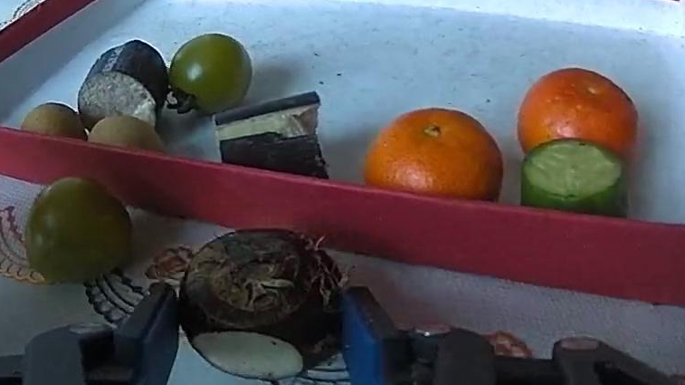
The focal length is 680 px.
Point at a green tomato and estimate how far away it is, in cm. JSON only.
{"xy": [210, 69], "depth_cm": 26.7}
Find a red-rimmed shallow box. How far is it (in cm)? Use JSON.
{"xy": [505, 235], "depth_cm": 17.2}
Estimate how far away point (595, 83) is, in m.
0.207
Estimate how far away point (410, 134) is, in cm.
19.8
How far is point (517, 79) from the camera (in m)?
0.273
